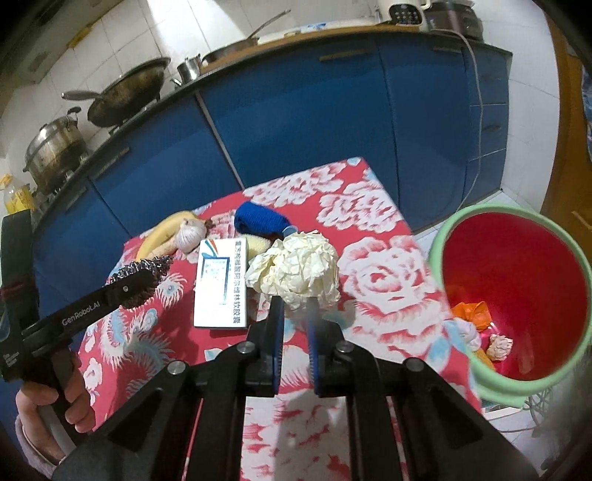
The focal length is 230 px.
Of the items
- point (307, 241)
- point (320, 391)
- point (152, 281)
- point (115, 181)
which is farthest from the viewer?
point (115, 181)

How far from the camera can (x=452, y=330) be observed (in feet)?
0.45

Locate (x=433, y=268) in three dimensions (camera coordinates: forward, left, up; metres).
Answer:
(0.194, -0.138, -0.022)

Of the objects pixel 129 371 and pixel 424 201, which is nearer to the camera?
pixel 129 371

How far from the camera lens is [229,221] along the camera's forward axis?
0.34 metres

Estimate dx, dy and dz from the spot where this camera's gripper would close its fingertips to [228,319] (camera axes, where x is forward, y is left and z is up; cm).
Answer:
(5.8, 5.9, -2.8)

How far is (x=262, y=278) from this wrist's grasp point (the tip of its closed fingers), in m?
0.03

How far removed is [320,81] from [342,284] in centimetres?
48.9

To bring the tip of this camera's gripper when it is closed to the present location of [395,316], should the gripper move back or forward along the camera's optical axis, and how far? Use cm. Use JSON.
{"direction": "forward", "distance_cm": 3.5}

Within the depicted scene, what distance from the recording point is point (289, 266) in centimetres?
13.0

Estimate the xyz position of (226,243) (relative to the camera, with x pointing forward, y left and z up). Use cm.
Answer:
(22.1, 6.8, 0.2)

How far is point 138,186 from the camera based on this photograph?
19.16 inches

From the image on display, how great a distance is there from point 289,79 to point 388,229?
429 mm

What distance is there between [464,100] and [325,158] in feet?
1.95

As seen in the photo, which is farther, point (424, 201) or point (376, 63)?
point (424, 201)

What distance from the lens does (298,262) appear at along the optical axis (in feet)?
0.43

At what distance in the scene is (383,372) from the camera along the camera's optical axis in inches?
2.69

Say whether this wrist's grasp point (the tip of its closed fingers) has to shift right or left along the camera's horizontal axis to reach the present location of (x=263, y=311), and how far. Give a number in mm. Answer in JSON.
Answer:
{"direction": "left", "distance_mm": 31}

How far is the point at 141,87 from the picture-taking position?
17.75 inches

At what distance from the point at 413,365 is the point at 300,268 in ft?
0.27

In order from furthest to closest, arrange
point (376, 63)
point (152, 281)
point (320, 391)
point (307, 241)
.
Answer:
point (376, 63), point (152, 281), point (307, 241), point (320, 391)

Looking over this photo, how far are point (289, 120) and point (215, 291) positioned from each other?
0.46m

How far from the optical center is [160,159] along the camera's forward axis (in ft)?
1.53

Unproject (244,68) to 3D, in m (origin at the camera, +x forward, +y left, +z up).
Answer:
(0.385, 0.111, 0.393)

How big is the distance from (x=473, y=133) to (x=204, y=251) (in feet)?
3.23

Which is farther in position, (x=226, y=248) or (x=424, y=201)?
(x=424, y=201)

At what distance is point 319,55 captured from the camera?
394 millimetres
